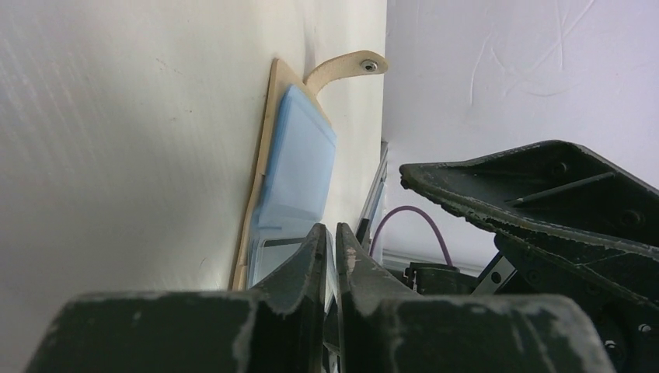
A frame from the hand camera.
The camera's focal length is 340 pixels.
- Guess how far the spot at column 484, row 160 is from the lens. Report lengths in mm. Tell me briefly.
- Its depth is about 129mm.
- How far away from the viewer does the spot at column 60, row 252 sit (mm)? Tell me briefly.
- About 77mm from the camera.
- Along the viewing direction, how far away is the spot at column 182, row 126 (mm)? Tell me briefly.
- 109mm, roughly.
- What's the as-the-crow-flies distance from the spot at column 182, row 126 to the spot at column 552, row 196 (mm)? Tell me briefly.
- Somewhere around 129mm.
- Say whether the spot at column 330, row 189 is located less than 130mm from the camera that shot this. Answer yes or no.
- no
